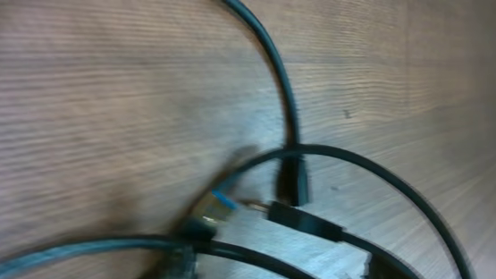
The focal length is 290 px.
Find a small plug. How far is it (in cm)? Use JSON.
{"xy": [292, 192], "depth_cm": 18.4}
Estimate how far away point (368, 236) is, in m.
0.250
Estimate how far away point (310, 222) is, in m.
0.158
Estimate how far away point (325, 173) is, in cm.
20.8
